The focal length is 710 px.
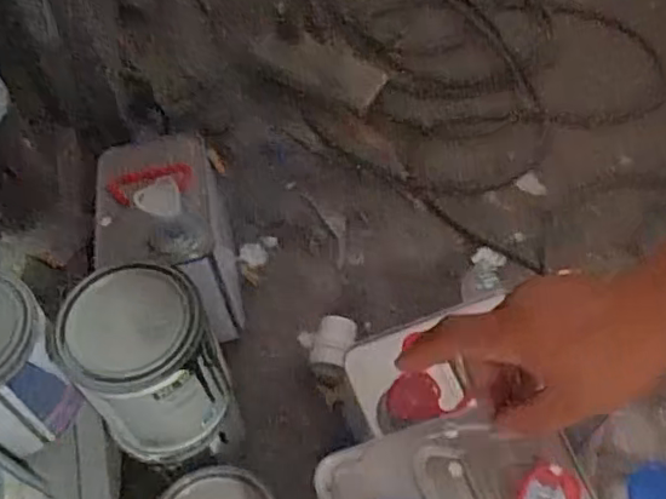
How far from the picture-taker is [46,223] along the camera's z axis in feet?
2.321

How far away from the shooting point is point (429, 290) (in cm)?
85.4

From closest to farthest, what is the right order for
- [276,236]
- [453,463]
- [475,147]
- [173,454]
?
[453,463] → [173,454] → [276,236] → [475,147]

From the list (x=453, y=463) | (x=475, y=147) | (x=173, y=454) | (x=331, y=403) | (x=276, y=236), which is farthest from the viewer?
(x=475, y=147)

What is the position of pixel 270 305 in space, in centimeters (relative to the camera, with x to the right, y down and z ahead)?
(-7.3, 6.6, 83.1)

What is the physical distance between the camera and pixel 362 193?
900mm

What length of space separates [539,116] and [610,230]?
0.617 ft

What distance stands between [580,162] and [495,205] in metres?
0.137

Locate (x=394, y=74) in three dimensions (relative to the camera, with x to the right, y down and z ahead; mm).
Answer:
(86, -247, 1005)

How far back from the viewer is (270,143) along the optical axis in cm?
90.3

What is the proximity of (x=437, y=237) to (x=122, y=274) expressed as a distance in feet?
1.516

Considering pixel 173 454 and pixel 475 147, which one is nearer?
pixel 173 454

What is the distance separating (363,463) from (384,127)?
566 millimetres

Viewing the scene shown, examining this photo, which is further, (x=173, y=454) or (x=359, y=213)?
(x=359, y=213)

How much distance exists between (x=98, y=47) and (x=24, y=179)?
0.178m

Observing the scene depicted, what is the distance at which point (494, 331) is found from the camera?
0.378 meters

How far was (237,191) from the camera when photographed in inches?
34.27

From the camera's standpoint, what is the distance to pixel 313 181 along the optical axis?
90.1 cm

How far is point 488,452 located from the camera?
1.523ft

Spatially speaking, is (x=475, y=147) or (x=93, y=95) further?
(x=475, y=147)

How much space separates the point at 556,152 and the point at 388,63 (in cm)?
26.1

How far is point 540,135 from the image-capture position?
95.5cm

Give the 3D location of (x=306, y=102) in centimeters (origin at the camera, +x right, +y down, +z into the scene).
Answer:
(-3.4, -19.2, 92.9)
